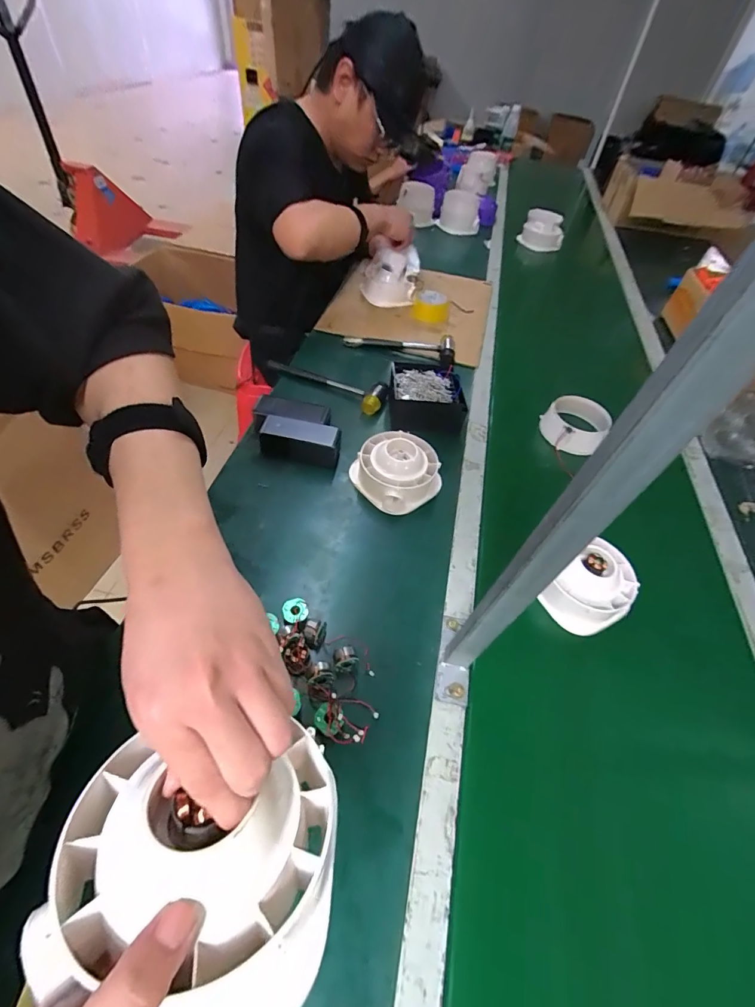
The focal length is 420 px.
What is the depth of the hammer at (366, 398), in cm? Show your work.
Edges: (268, 367), (387, 391)
Real size parallel to the image plane ≈ 25.0 cm
Apparent size = √((387 - 268)² + (391 - 367)²) = 121 px
Distance from the camera = focal length × real size / apparent size = 420 × 25.0 / 121 = 86.8 cm
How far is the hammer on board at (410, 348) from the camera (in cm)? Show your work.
Edges: (345, 345), (454, 344)
Real size parallel to the image plane ≈ 25.2 cm
Apparent size = √((454 - 345)² + (345 - 344)²) = 109 px
Distance from the camera = focal length × real size / apparent size = 420 × 25.2 / 109 = 97.1 cm
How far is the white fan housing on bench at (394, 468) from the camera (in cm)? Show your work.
Edges: (348, 473), (439, 473)
Real size parallel to the image plane ≈ 15.3 cm
Apparent size = 439 - 348 = 91 px
Distance from the camera = focal length × real size / apparent size = 420 × 15.3 / 91 = 70.6 cm
